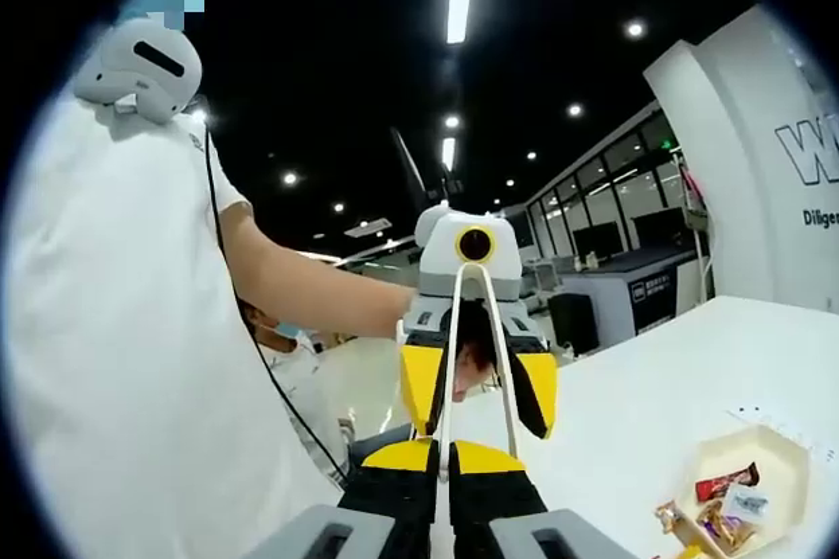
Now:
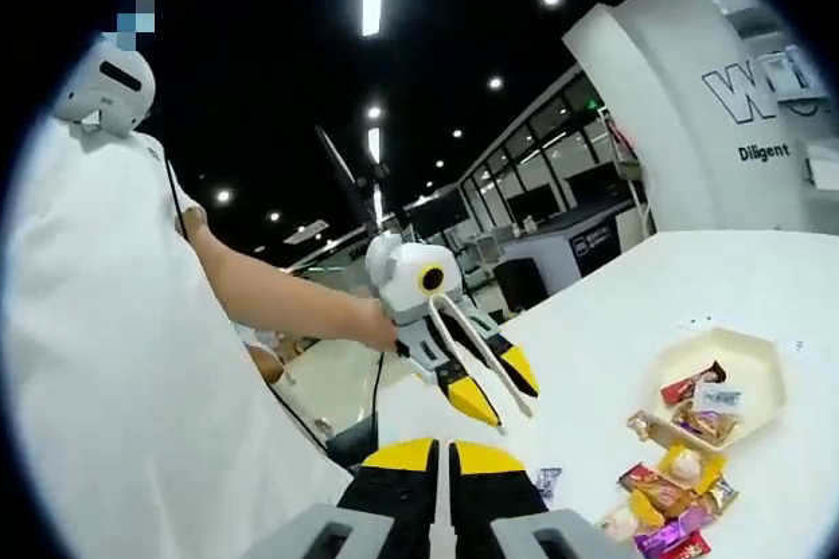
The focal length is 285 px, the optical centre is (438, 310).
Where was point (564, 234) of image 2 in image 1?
[623, 276]
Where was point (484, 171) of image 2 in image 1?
[553, 197]
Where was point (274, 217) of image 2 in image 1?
[339, 207]
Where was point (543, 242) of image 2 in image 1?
[602, 281]
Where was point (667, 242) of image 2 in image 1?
[725, 309]
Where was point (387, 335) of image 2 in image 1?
moved
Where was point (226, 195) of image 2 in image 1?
[293, 178]
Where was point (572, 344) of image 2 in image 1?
[618, 410]
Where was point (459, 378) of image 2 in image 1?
moved
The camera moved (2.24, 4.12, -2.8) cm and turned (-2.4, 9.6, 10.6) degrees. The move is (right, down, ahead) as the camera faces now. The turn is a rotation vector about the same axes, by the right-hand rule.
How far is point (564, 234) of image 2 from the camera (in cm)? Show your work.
Same point in image 1: (623, 276)
Lens distortion: too large to triangulate
Depth: about 205.1 cm
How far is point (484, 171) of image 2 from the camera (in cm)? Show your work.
Same point in image 1: (553, 197)
Lens distortion: too large to triangulate
Depth: about 492.5 cm
